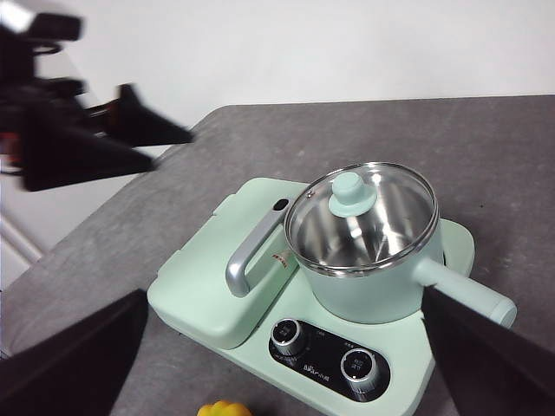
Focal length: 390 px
Work out how far the gripper fingertips are from the lid near (368, 214). Give it in inches. A rough figure will do. Digits only. 11
How far left or right should I steer the arm to line up with the knob near (359, 367), in inches? A rough figure will do. Digits only. Positive means right. 3
Quick check: fingertips to the knob near (359, 367), along the approach axis, how far, in inches? A rough figure will do. Digits only. 7
vertical distance from gripper axis to the knob near (359, 367) (end-effector frame), in inches? A rough figure will do. Digits only. Use signs: + is up. -8
